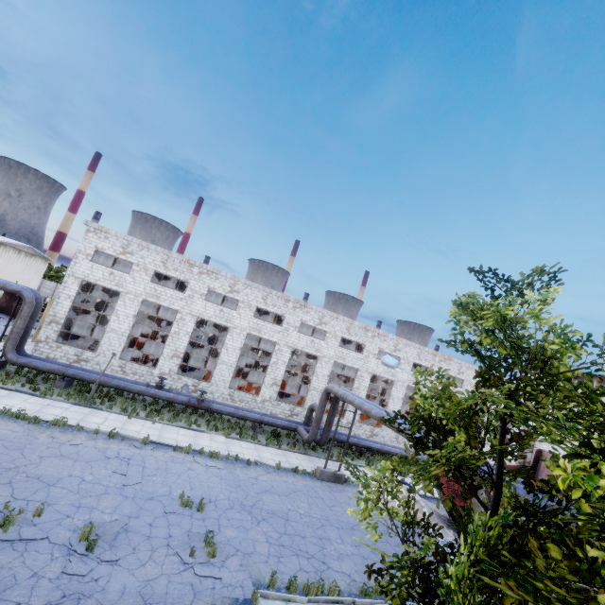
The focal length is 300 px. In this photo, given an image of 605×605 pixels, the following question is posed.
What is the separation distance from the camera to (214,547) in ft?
32.5

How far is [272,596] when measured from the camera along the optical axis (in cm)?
886

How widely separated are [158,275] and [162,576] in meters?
38.8

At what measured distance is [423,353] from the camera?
3319 centimetres

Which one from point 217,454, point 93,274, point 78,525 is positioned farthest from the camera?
point 93,274

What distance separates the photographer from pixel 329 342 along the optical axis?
29.8 m

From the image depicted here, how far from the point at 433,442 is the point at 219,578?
26.4 ft

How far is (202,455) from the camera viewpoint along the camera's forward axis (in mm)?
16344

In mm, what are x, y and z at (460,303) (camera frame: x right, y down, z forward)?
(3216, 29, 6145)

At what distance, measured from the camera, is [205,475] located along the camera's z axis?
47.4 ft

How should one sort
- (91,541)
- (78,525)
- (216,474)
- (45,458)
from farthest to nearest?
1. (216,474)
2. (45,458)
3. (78,525)
4. (91,541)

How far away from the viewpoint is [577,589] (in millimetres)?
4184

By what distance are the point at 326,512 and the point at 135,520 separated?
866 cm

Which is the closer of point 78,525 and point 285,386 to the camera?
point 78,525

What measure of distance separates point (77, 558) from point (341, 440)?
64.8ft

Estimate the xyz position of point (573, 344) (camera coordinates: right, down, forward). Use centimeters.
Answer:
(464, 72, 519)

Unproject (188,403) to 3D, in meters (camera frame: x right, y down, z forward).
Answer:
(-8.06, 7.12, 21.41)

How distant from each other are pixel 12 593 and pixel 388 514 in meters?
8.61

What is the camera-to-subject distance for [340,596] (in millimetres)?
9773

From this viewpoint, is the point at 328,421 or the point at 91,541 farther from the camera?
the point at 328,421

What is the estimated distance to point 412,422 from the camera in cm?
587

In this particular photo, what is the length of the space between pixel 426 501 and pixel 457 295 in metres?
20.2

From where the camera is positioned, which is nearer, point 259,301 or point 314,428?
point 314,428
